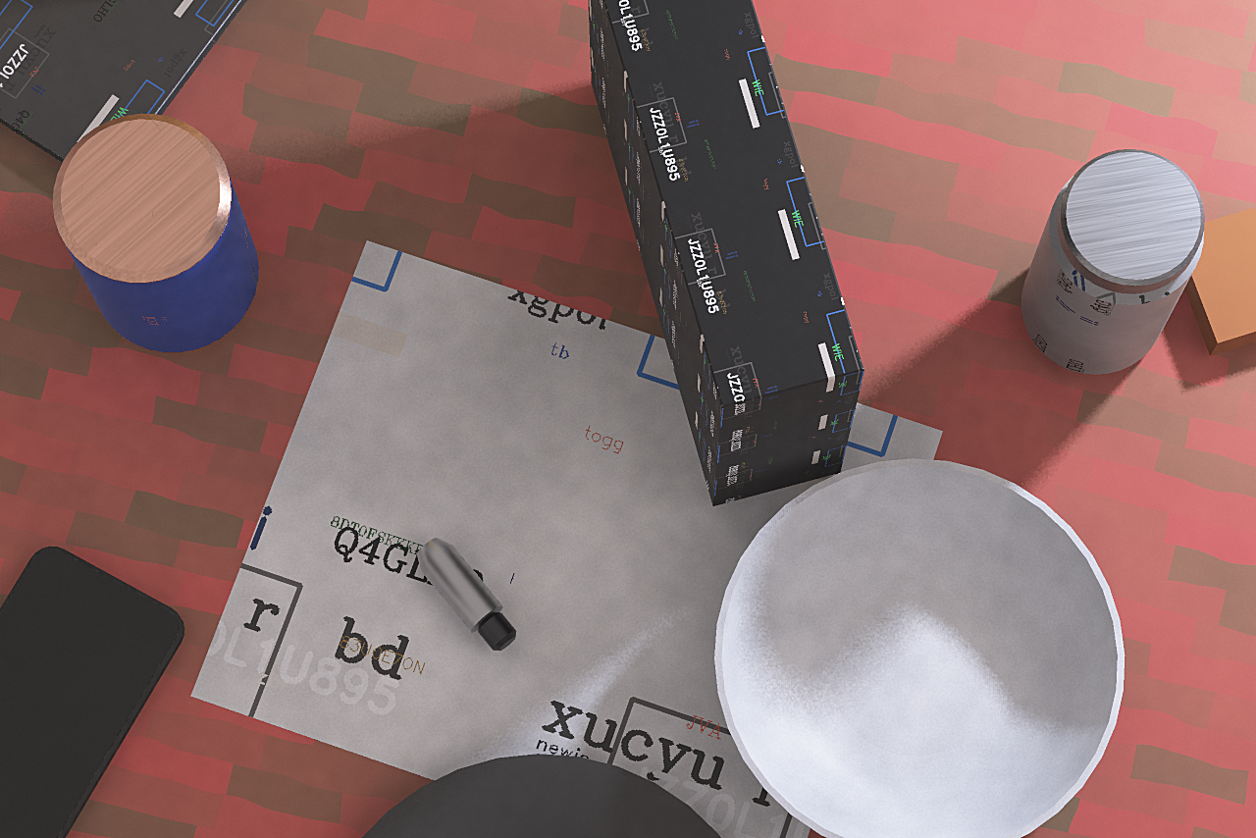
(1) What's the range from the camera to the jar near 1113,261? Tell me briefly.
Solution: It's 1.33 meters away.
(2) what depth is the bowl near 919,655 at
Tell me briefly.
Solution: It's about 1.41 meters away.
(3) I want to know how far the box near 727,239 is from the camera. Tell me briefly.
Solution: Around 1.30 meters.
